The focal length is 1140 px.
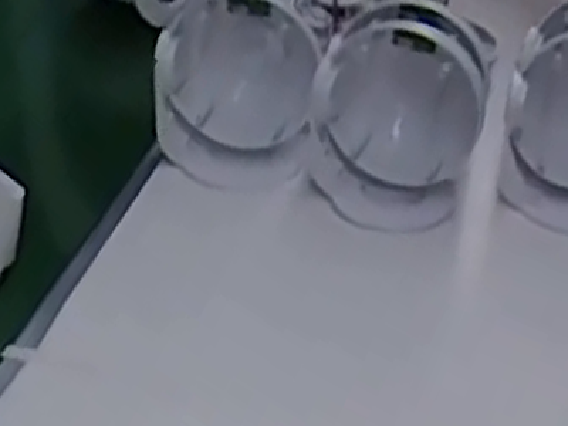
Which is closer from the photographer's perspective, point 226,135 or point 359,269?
point 359,269

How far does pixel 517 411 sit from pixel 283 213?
0.657 ft

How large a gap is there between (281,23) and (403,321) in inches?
8.60

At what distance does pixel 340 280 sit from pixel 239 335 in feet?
0.259

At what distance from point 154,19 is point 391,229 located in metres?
0.355

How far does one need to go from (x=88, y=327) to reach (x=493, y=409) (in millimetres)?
256

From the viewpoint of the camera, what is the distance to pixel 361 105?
29.35 inches

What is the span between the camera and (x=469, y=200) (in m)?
0.752

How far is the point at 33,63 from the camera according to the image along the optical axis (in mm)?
1603

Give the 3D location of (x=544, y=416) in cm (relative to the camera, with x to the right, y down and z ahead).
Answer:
(16.7, 13.0, 71.2)

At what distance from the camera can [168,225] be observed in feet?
2.408

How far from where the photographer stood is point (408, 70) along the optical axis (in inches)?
28.33

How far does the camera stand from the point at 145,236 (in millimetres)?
725

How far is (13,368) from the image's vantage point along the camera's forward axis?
24.88 inches

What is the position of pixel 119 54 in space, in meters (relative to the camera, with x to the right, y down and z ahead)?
(-0.151, -0.146, 1.075)

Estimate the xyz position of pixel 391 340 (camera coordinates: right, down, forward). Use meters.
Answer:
(0.068, 0.081, 0.714)

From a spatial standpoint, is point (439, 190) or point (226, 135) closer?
point (439, 190)

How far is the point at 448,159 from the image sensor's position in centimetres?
73.5

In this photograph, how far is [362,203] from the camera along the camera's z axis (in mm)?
760

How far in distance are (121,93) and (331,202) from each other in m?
0.430
